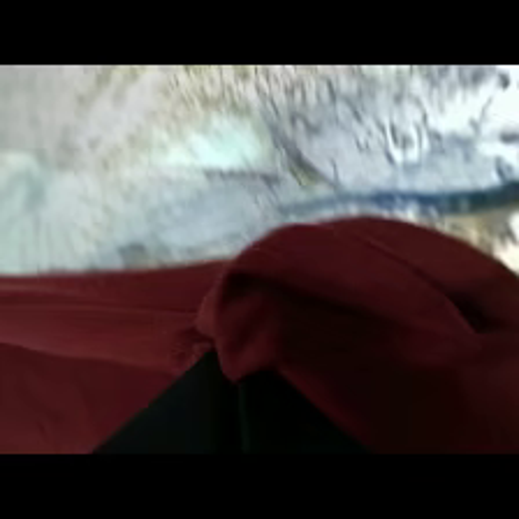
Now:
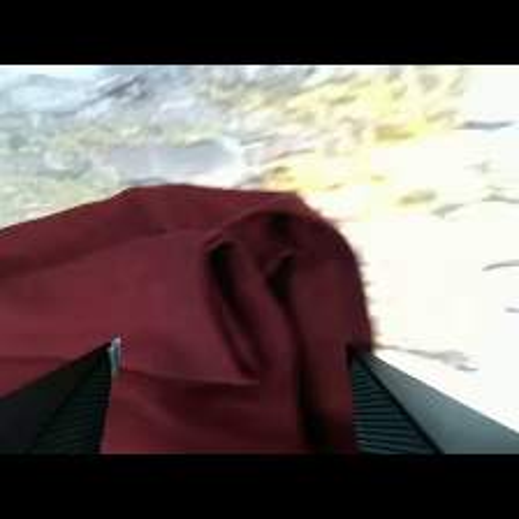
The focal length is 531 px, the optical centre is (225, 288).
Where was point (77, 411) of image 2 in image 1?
on the gripper
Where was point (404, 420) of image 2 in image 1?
on the gripper
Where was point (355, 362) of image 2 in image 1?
on the gripper
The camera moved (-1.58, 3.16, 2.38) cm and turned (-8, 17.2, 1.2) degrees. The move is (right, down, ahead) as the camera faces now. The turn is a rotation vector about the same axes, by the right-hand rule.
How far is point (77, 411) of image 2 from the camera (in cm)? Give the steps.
Same point in image 1: it moves with the camera, so can't triangulate
Estimated depth ≈ 15.5 cm
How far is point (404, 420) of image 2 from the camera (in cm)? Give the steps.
Same point in image 1: it moves with the camera, so can't triangulate
Estimated depth ≈ 14.3 cm
